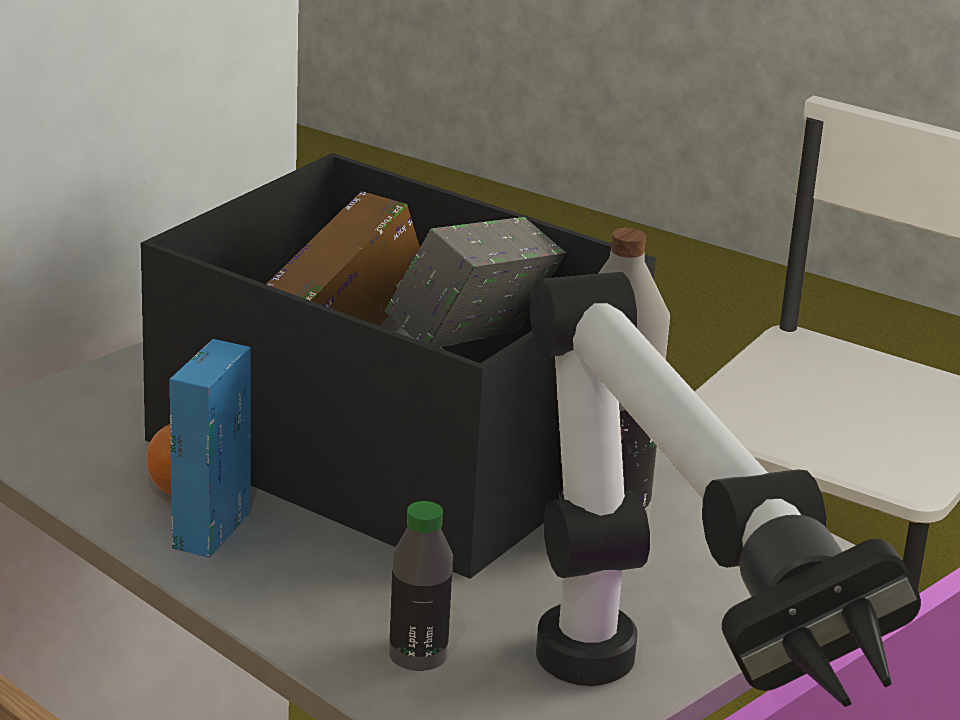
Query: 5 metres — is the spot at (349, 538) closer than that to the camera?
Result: yes
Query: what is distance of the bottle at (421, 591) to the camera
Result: 1.85 metres
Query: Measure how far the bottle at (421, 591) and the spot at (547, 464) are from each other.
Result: 0.27 metres
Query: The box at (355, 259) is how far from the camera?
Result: 2.14 metres
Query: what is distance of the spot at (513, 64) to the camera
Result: 5.01 metres
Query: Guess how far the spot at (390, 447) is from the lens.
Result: 2.02 metres
